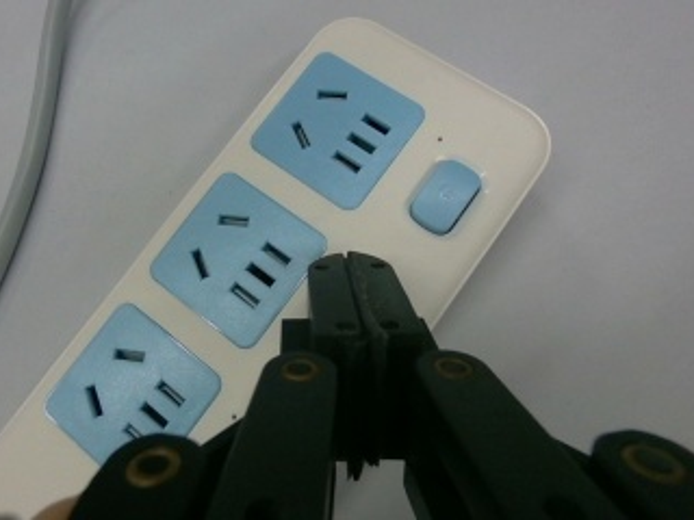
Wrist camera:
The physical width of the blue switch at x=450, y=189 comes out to 1.2 cm.
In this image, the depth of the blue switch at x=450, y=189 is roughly 11.4 cm.
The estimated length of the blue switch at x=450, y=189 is 1.8 cm.
